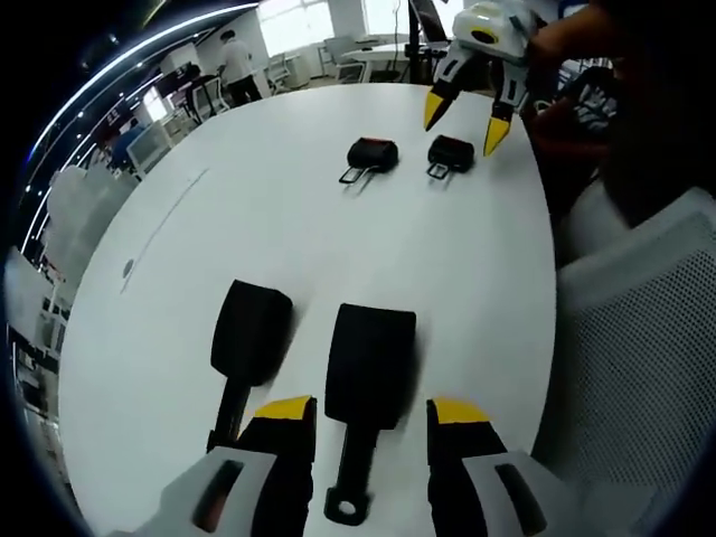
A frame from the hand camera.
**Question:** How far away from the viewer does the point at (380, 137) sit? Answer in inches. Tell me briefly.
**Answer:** Estimated at 11.2 inches.

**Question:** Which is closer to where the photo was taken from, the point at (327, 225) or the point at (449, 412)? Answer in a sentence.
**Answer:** The point at (449, 412) is closest.

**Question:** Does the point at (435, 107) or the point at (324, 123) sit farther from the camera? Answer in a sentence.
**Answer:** My answer is the point at (324, 123).

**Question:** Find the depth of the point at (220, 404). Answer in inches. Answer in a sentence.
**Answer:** That's 5.6 inches.

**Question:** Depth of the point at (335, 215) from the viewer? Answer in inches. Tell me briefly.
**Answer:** About 8.7 inches.

